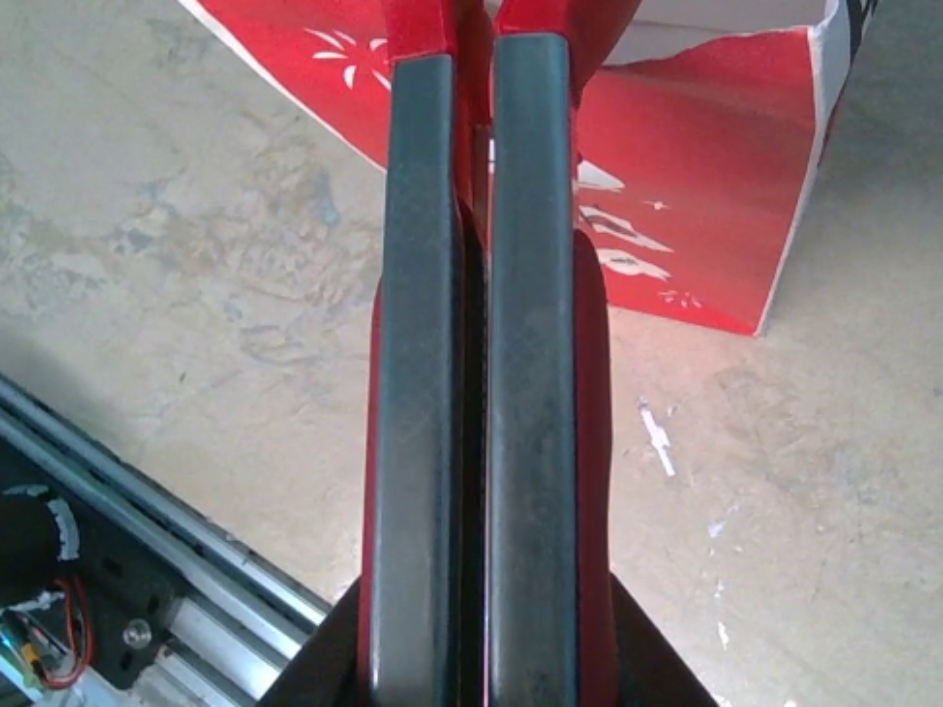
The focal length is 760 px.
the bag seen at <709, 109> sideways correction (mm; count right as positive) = +35
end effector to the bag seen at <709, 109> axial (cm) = 5.4
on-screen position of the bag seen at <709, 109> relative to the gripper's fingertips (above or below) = above
